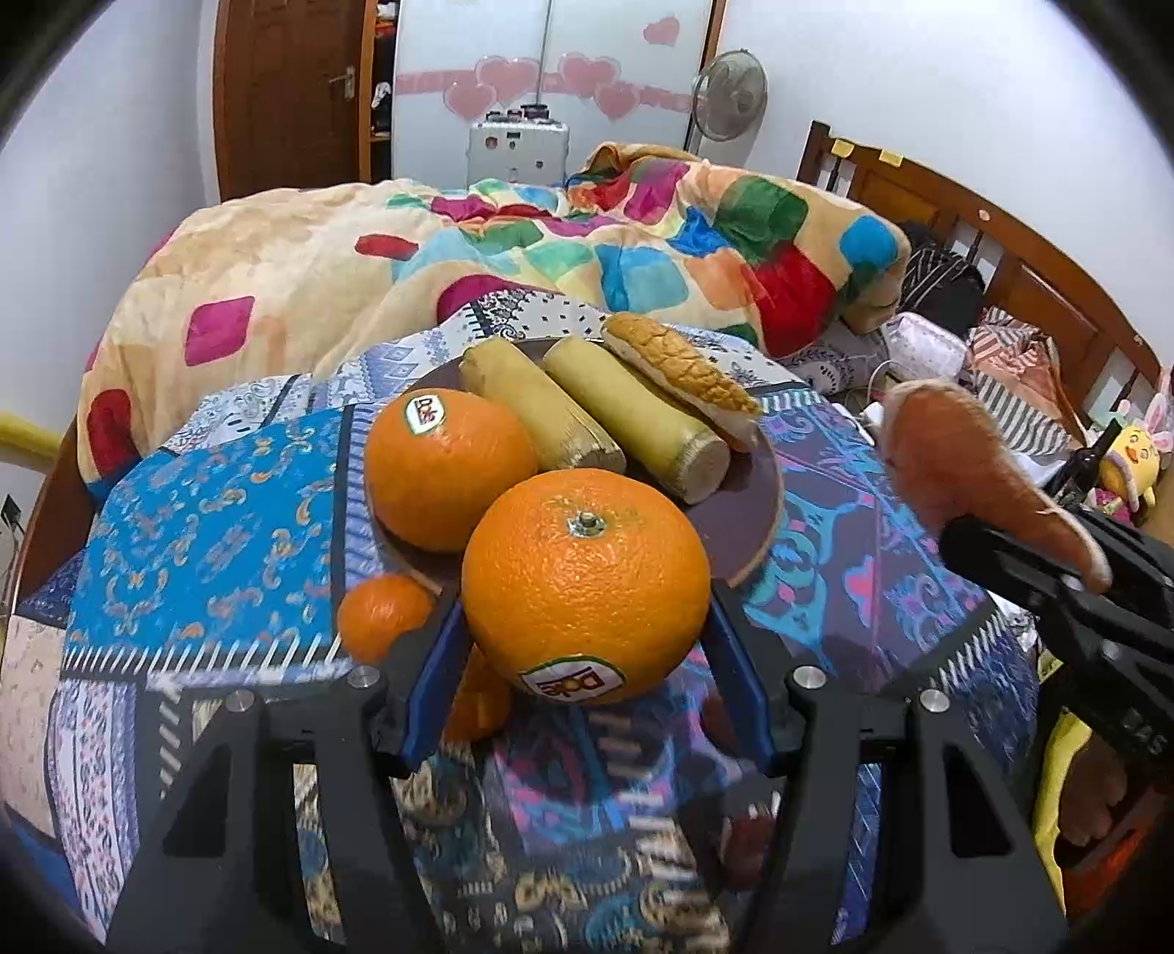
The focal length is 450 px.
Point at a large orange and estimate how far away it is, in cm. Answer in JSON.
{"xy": [585, 584], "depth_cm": 8.7}
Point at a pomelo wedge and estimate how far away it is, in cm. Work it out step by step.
Location: (683, 371)
Edge pixels: (669, 395), (702, 354)
Size in the image = √((702 − 669)² + (395 − 354)²) = 53 px
Real size ≈ 2.4 cm
Depth = focal length × real size ÷ size in the image = 450 × 2.4 ÷ 53 = 20.4 cm
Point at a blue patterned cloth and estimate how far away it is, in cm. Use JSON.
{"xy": [221, 514], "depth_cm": 17.4}
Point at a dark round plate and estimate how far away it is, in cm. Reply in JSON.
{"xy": [742, 507], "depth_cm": 19.6}
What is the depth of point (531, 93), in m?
1.375
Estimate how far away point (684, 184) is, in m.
0.667
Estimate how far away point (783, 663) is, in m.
0.078
